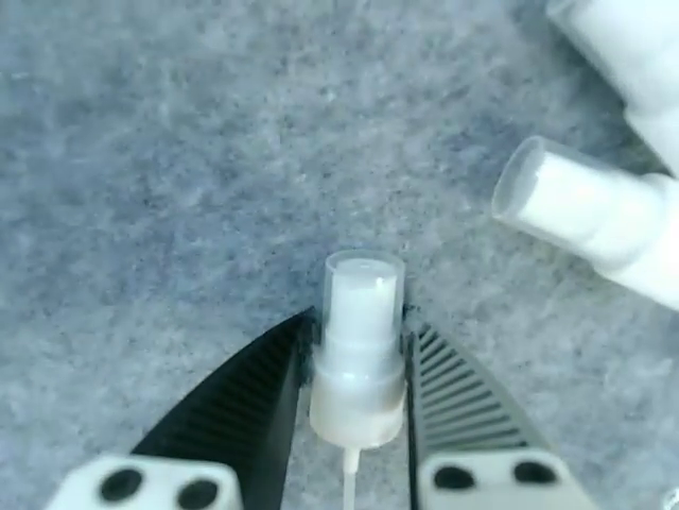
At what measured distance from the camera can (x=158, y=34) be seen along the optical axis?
0.294ft

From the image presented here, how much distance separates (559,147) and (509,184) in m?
0.012

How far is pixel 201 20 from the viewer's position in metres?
0.088

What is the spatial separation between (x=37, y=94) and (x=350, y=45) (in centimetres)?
6.3

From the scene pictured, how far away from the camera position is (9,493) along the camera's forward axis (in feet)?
0.544

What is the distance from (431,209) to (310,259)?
3.0 cm

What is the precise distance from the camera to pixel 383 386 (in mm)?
111

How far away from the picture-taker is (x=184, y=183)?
0.342ft

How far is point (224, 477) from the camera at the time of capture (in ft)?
0.245

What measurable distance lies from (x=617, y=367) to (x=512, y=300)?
3.7 centimetres

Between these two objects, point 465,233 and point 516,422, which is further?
point 465,233

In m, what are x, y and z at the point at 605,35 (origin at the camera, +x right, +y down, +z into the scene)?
(0.042, -0.034, 0.075)

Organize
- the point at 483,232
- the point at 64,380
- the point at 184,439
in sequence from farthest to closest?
1. the point at 64,380
2. the point at 483,232
3. the point at 184,439

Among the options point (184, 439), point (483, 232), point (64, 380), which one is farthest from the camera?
point (64, 380)

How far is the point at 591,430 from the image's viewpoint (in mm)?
137

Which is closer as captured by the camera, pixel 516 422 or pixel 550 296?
pixel 516 422

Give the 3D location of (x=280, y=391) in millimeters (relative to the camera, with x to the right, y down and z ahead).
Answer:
(-12, 29, 100)

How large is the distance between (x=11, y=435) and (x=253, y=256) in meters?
0.104

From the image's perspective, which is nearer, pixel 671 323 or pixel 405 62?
pixel 405 62

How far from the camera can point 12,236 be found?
0.368ft

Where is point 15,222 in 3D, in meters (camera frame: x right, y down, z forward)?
(-0.074, -0.007, 0.110)

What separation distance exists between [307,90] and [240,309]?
56mm

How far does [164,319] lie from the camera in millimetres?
123
